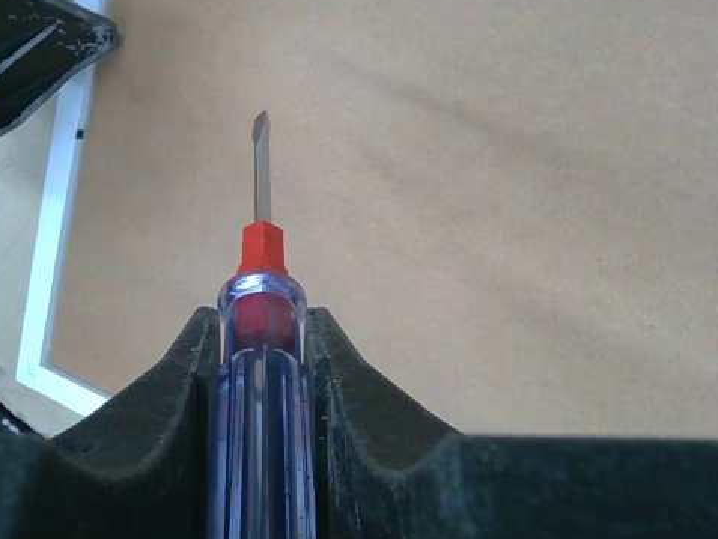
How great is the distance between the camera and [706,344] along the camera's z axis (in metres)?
0.24

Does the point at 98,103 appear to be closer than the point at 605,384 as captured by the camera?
No

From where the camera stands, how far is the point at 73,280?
31.9 cm

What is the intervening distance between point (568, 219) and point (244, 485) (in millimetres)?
182

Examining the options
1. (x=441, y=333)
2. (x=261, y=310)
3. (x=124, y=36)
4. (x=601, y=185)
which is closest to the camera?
(x=261, y=310)

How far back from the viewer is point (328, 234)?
275 mm

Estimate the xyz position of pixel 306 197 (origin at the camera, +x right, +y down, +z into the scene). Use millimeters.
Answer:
(-23, -30, 275)

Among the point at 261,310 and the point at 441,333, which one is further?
the point at 441,333

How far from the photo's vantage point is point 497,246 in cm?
25.6

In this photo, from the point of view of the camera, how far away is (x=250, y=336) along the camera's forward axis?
131 millimetres

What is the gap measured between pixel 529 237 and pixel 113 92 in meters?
0.20

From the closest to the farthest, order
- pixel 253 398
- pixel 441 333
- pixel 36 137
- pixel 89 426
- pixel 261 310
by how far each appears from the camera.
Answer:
pixel 89 426, pixel 253 398, pixel 261 310, pixel 441 333, pixel 36 137

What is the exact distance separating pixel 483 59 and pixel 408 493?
0.23m

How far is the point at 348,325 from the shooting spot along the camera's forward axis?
27.8cm

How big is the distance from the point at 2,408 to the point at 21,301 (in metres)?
0.07

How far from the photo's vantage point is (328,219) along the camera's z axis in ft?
0.90

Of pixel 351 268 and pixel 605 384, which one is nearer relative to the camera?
pixel 605 384

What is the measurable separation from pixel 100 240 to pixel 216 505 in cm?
24.3

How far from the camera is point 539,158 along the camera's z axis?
0.813 ft

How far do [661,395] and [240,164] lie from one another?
0.19 m

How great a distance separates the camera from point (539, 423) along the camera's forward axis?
0.856ft

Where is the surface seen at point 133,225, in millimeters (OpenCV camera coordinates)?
(-109, -21, 303)

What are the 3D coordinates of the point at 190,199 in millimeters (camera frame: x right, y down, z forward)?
(-78, -32, 292)
